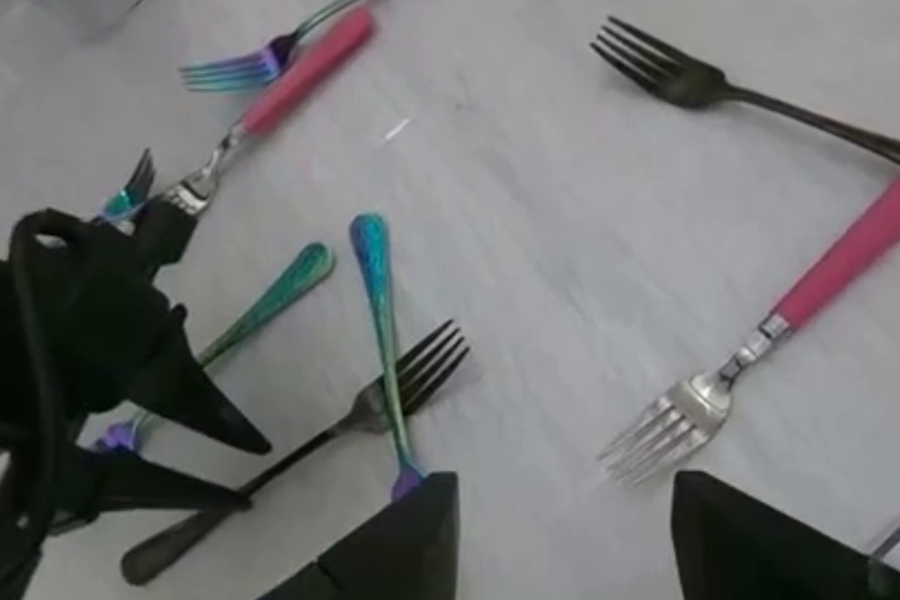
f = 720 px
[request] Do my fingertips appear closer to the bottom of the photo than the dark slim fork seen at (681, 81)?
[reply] Yes.
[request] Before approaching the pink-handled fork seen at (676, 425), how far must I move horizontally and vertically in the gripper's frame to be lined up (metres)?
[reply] The gripper should go 0.066 metres right and 0.071 metres down.
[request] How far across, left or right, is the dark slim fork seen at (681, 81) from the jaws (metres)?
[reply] 0.079 metres right.
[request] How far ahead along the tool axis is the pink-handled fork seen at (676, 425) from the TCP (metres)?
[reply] That'd be 0.182 metres.
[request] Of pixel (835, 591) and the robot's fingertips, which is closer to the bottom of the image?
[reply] Pixel (835, 591) is nearer the bottom of the image than the robot's fingertips.
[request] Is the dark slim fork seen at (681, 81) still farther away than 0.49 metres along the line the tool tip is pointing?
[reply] No.
